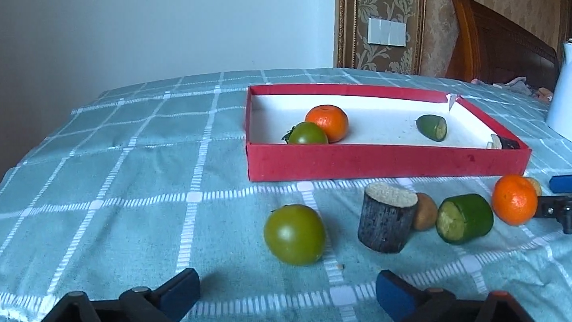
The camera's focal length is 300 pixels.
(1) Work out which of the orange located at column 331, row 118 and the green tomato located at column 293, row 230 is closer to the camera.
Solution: The green tomato.
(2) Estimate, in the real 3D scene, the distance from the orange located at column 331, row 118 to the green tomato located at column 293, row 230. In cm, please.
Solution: 16.4 centimetres.
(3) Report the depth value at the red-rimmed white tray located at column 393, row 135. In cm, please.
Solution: 33.1 centimetres.
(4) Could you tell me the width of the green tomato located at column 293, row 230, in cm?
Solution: 3.4 centimetres.
